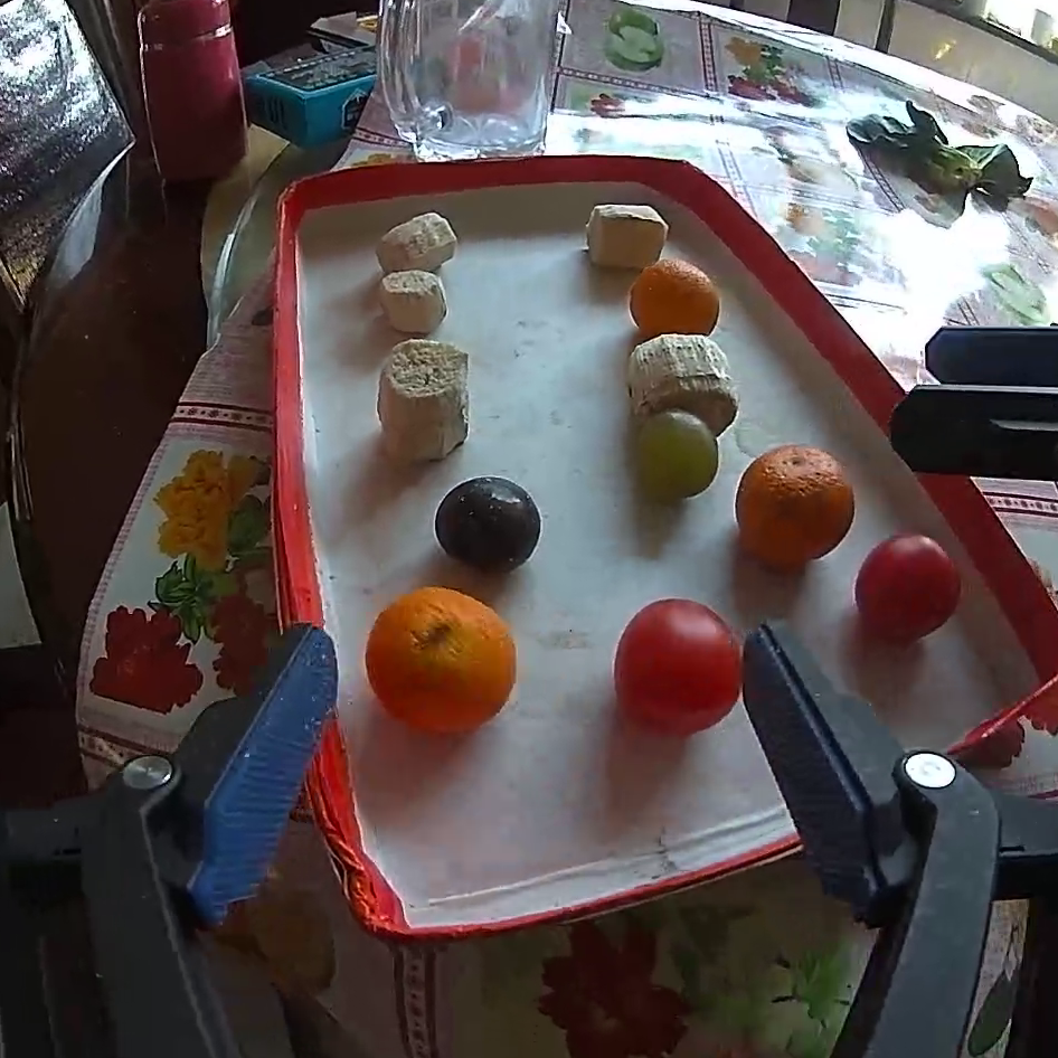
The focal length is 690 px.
If you spun the picture half a turn, which of the red tomato @ (673, 653) or the green grape @ (673, 446) would sit lower in the frame? Answer: The green grape.
If something is placed just left of the large orange mandarin @ (437, 648) in the picture, is it on the side of the large orange mandarin @ (437, 648) that faces the red tomato @ (673, 653)? Answer: No.
If a cursor moved straight across the picture from left to right, would it pass the large orange mandarin @ (437, 648) before the red tomato @ (673, 653)? Answer: Yes.
Sliding a ruler held flat across the picture from its bottom edge upward, which of the red tomato @ (673, 653) or the green grape @ (673, 446) does the ruler reach first? Answer: The red tomato.
